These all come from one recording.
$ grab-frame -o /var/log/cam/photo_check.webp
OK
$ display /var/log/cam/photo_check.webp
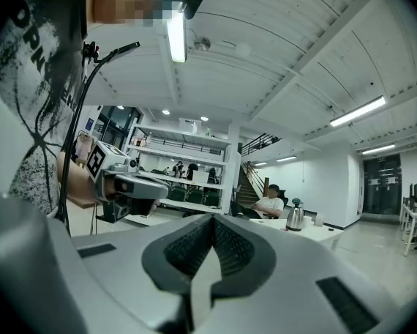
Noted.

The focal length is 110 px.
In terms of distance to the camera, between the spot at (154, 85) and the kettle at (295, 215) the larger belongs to the spot at (154, 85).
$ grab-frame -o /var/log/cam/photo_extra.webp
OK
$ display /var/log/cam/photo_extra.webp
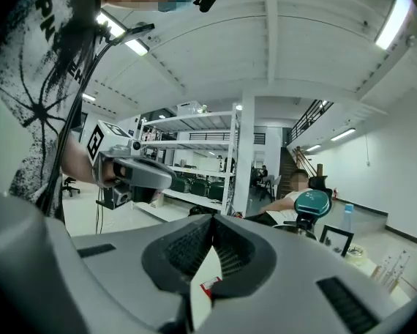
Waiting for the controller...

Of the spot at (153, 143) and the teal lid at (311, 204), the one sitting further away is the spot at (153, 143).
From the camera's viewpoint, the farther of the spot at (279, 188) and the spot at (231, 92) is the spot at (279, 188).
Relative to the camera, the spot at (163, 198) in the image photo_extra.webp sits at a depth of 8 ft.
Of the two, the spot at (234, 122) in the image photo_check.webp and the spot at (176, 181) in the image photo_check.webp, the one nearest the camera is the spot at (176, 181) in the image photo_check.webp.
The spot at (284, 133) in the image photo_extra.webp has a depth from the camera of 21 ft.
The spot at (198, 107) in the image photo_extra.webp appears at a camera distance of 6 ft.
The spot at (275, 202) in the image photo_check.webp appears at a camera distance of 6 ft.
